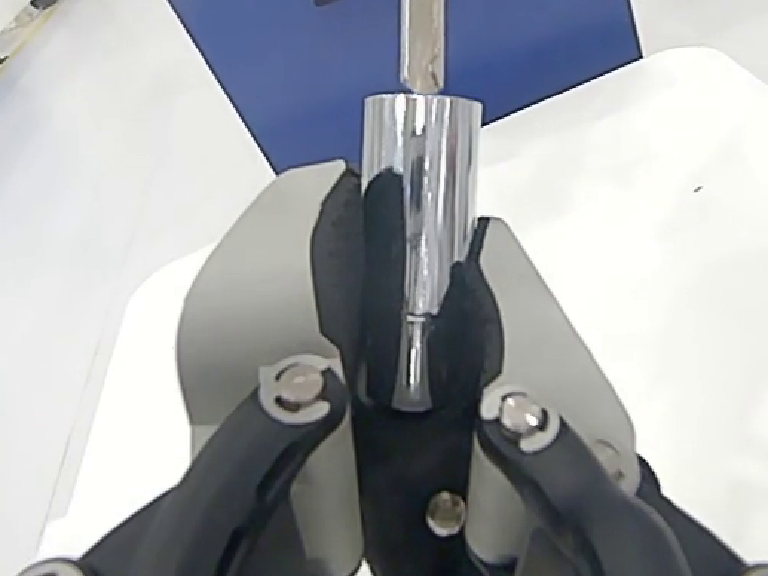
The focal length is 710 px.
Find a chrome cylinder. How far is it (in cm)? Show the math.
Location: (422, 141)
Opposite edges: (407, 410), (424, 96)
Apparent size = √((424 − 407)² + (410 − 96)²) = 314 px
Real size ≈ 4.9 cm
Depth = focal length × real size ÷ apparent size = 710 × 4.9 ÷ 314 = 11.1 cm
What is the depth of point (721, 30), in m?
1.807
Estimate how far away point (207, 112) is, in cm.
266.4
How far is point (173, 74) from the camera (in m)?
3.182
